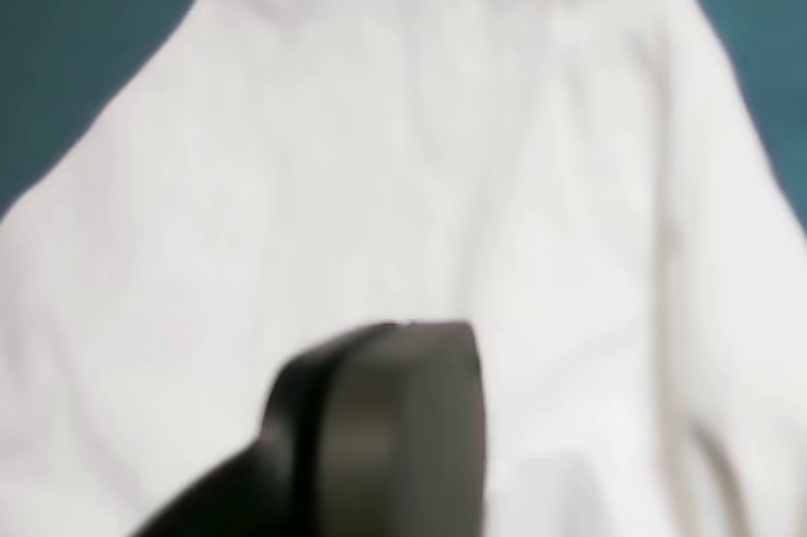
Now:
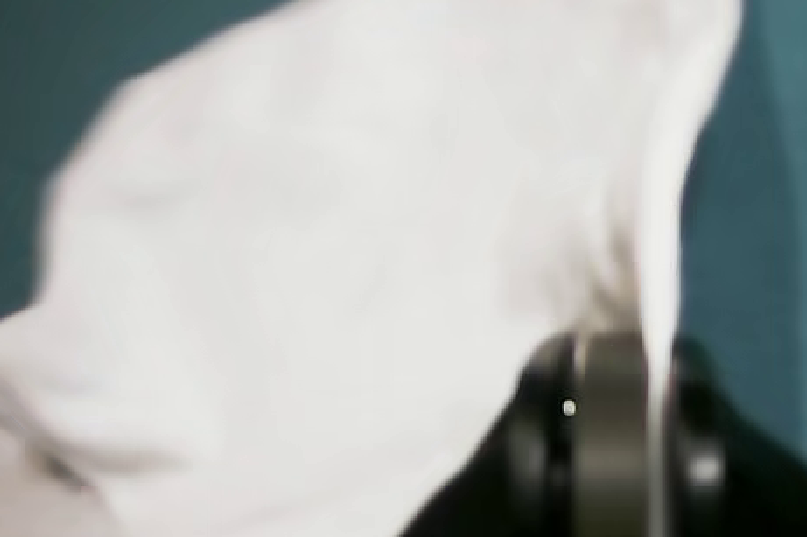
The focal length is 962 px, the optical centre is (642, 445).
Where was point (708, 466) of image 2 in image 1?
on the gripper
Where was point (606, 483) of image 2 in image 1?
moved
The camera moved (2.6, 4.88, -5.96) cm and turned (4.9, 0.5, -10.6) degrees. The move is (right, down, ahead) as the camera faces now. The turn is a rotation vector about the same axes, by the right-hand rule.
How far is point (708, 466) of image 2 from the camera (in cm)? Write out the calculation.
Same point in image 1: it moves with the camera, so can't triangulate
Estimated depth ≈ 9.3 cm
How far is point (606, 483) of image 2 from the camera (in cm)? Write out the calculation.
Same point in image 1: it moved, so can't triangulate
Estimated depth ≈ 9.3 cm
